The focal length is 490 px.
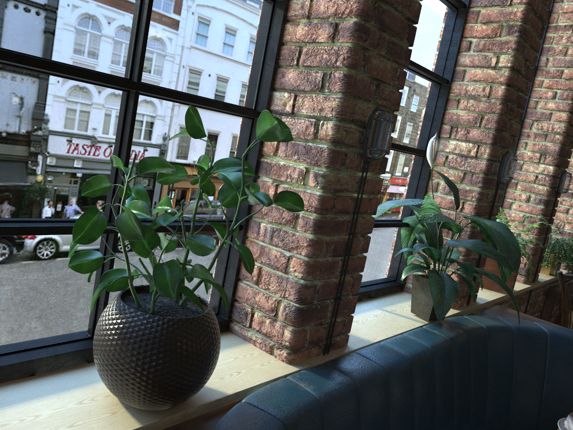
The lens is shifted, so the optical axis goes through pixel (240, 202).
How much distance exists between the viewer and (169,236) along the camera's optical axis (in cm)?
135

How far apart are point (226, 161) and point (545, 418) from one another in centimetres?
202

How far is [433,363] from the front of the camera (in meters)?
1.71

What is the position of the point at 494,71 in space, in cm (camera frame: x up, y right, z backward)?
(58, 112, -217)

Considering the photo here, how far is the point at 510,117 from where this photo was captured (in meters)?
2.23

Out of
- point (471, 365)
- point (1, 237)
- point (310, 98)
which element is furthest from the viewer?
point (471, 365)

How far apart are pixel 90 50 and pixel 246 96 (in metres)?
0.50

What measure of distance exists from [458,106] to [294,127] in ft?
4.12

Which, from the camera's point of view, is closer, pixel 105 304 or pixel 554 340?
pixel 105 304

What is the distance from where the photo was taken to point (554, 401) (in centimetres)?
214

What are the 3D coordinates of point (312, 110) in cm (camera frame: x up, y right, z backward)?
(25, 20, -135)

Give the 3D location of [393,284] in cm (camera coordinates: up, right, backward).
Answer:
(-39, 74, -237)

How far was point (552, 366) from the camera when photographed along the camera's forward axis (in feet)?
7.07

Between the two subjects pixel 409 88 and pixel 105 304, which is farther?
pixel 409 88

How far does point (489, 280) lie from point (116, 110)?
96.7 inches

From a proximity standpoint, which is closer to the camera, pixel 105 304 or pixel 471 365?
pixel 105 304

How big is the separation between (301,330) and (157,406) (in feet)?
1.68

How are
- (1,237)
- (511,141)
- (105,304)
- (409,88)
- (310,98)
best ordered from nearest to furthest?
(1,237)
(105,304)
(310,98)
(409,88)
(511,141)

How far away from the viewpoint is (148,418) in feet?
3.36

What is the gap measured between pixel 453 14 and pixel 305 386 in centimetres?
184

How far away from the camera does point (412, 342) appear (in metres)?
1.74

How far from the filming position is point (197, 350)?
3.32 ft

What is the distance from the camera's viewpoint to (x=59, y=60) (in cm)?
104
